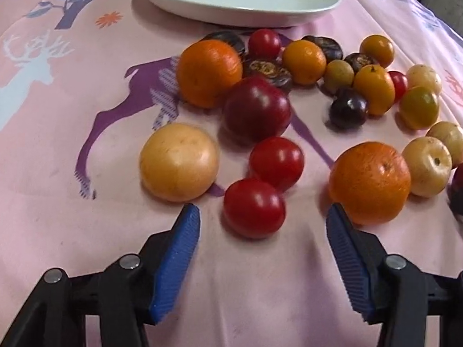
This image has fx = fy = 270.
### Suppose the picture is mirrored left-to-right. Is the yellow fruit located at (x=177, y=162) then to the right or left of the red tomato located at (x=253, y=206)?
right

### After rotating the picture half a turn, is the yellow fruit located at (x=177, y=162) on the right or left of the orange located at (x=370, y=181)?
right

### Which way should the orange located at (x=370, y=181) be pushed to move it toward the middle of the photo, right or left?
left

